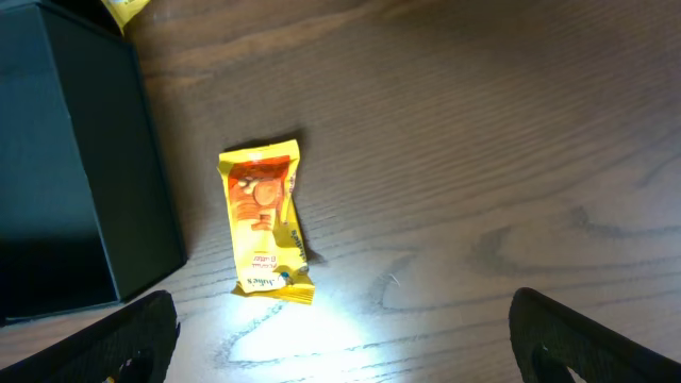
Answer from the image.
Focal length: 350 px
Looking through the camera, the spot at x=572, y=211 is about 26 cm away.
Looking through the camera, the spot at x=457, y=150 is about 26 cm away.
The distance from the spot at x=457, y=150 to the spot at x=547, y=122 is 7 cm.
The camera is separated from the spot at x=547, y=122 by 26 cm.
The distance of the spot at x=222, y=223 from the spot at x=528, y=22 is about 28 cm.
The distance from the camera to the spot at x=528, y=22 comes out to 25 cm.
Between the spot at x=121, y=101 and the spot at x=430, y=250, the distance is 25 cm.
